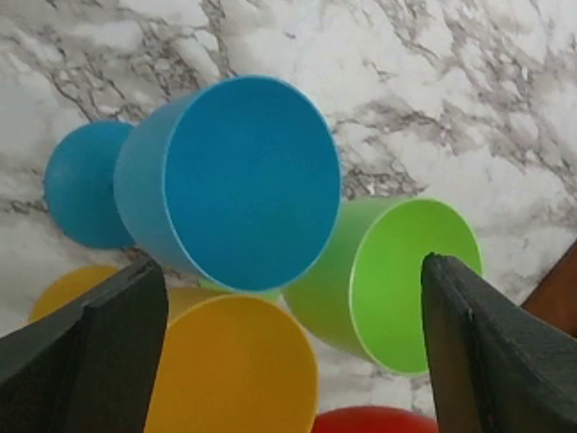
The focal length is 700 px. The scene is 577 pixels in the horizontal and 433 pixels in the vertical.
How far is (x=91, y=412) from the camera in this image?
10.4 cm

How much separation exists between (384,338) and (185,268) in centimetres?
12.6

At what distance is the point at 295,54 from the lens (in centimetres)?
47.5

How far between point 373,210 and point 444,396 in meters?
0.195

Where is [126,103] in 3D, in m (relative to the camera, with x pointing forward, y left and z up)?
(0.413, 0.095, 0.067)

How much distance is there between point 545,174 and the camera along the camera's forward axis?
0.625 metres

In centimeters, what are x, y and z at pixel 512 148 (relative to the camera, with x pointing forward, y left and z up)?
(59.9, -19.7, 6.0)

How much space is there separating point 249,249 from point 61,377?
0.212 meters

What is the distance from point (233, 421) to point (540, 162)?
1.417 ft

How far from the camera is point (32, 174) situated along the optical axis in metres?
0.386

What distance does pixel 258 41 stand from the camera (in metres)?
0.459

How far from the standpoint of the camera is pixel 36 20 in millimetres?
383

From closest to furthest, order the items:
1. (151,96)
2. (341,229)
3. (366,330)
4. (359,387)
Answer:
(341,229), (366,330), (151,96), (359,387)

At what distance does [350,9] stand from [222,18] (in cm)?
10.5

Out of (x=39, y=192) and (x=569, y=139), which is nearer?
(x=39, y=192)

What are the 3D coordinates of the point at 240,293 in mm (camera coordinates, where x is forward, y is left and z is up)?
(271, 18, -29)

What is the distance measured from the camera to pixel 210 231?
318mm

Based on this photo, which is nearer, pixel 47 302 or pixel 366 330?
pixel 366 330

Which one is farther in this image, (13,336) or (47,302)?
(47,302)

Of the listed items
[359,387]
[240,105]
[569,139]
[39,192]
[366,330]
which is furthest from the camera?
[569,139]

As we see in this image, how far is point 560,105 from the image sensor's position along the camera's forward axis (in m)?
0.634

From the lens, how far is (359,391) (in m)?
0.515

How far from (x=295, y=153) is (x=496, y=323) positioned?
0.678 feet
